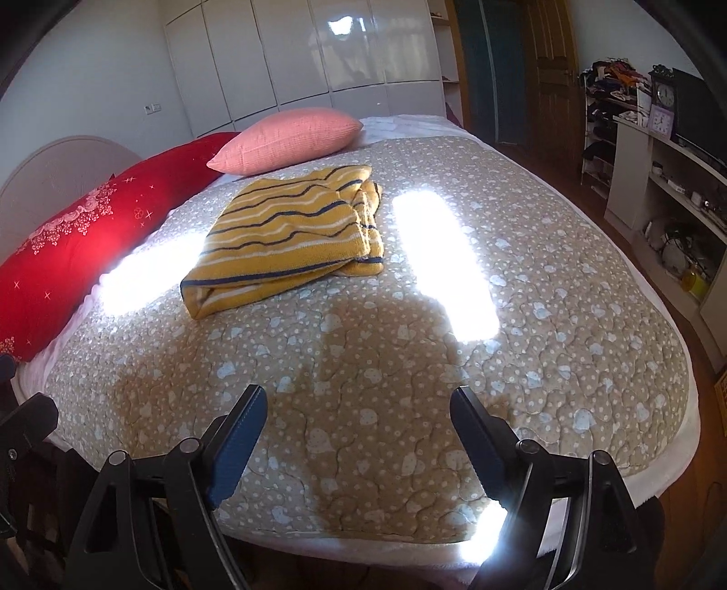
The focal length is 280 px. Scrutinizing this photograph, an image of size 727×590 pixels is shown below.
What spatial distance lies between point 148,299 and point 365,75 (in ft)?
7.066

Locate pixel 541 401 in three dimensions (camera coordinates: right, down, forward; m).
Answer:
(0.118, 0.057, 0.145)

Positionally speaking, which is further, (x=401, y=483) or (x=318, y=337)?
(x=318, y=337)

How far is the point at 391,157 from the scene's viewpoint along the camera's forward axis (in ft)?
1.752

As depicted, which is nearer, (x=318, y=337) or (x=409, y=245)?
(x=318, y=337)

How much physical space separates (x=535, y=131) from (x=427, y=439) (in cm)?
323.5

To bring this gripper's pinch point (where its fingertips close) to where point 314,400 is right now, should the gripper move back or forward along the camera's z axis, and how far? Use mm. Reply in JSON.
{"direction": "forward", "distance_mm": 51}

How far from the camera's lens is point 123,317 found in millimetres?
313

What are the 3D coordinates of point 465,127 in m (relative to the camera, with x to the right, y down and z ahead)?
(1.121, -1.938, 2.271)

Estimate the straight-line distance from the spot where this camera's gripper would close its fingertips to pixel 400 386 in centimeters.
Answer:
5.3

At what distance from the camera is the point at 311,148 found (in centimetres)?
61.1

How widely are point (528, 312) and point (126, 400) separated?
1.242ft

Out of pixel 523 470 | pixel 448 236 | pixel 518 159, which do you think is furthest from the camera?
pixel 518 159

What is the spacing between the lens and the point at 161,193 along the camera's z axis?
23.68 inches

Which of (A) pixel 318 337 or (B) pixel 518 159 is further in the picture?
(B) pixel 518 159

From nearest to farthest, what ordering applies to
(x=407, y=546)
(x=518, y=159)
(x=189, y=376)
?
1. (x=407, y=546)
2. (x=189, y=376)
3. (x=518, y=159)

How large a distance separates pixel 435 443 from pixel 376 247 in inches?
6.84

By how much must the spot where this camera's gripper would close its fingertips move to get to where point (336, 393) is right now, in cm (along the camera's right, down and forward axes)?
(-1.5, 1.7, 5.1)

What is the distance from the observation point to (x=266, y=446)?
16.3cm

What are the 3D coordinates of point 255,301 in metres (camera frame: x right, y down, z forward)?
(-0.100, -0.012, 0.261)

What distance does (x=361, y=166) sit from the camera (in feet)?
1.087

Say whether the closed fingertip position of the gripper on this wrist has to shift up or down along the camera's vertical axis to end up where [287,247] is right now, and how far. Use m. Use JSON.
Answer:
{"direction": "up", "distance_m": 0.092}

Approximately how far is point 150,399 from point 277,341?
14.3 centimetres

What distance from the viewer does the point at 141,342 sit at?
0.846ft

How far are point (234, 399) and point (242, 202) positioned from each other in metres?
0.248

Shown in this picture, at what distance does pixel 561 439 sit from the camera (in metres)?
0.125

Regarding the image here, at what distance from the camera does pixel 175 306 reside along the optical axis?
0.969 ft
